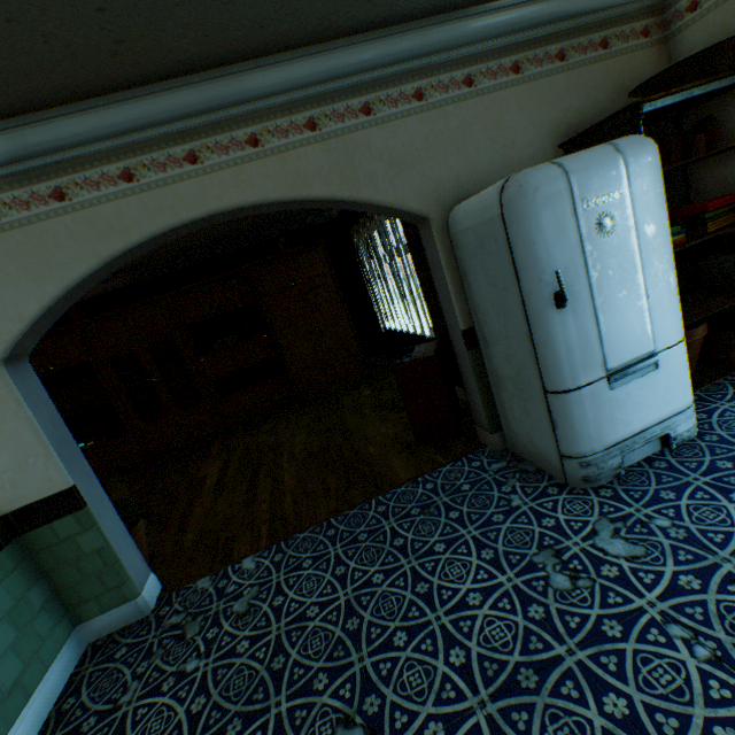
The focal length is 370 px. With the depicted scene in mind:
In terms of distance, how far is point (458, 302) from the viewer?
9.59 ft

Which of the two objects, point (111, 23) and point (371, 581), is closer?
point (111, 23)

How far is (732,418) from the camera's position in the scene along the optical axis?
262cm

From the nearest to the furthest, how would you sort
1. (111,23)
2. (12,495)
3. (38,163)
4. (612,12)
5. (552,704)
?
1. (552,704)
2. (111,23)
3. (38,163)
4. (12,495)
5. (612,12)

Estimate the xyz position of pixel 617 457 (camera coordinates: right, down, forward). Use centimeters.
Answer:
(166, 60, 244)

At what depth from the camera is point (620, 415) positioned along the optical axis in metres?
2.38

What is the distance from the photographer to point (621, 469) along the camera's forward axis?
2.46 metres

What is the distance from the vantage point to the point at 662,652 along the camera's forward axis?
4.87 feet

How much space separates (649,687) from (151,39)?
3.58 m

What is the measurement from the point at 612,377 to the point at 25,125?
3717 mm

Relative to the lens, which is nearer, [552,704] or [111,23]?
[552,704]

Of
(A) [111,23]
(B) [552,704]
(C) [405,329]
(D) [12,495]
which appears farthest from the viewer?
(C) [405,329]

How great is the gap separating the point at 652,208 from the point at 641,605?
7.04 ft

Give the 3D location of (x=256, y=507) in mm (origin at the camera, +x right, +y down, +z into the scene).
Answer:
(-1121, 1412, 3719)

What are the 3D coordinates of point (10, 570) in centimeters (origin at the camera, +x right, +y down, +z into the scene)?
(-226, 128, 232)

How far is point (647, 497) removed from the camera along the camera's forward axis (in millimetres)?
2221

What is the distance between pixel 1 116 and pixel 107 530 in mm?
2602

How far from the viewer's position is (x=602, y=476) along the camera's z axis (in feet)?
7.98

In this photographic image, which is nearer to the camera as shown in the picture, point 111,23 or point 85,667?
point 111,23

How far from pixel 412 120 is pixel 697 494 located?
3000 millimetres

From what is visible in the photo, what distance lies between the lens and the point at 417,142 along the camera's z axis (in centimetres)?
265

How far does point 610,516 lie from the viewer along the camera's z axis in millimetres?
2184

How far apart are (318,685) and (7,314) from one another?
276 centimetres
